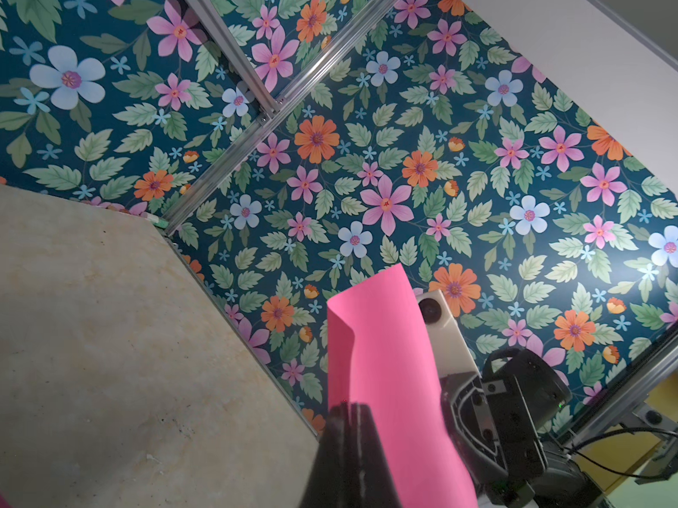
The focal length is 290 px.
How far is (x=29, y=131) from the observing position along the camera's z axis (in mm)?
448

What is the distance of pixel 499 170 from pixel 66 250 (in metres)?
0.851

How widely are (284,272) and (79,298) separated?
1.353ft

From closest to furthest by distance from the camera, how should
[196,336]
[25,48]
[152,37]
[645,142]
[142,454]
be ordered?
[142,454]
[25,48]
[152,37]
[196,336]
[645,142]

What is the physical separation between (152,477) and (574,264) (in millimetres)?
846

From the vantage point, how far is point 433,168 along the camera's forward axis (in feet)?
2.315

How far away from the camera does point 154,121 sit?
574 mm

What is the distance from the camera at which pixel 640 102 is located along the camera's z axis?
1.962 ft

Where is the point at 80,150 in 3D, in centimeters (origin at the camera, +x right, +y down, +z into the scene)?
(-43.9, -16.6, 51.7)

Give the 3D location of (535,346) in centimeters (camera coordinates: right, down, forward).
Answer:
(46.6, 20.5, 65.5)

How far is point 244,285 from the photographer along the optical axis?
78.6 centimetres

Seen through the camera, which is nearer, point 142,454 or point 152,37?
point 142,454

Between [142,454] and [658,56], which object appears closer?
[142,454]

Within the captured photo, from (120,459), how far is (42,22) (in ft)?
1.646

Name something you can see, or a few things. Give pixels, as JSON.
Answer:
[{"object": "paper", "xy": [379, 353]}]

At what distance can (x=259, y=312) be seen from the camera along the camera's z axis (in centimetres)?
77.8

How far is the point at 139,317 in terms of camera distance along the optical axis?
19.22 inches

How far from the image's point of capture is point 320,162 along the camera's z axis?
75.7 centimetres
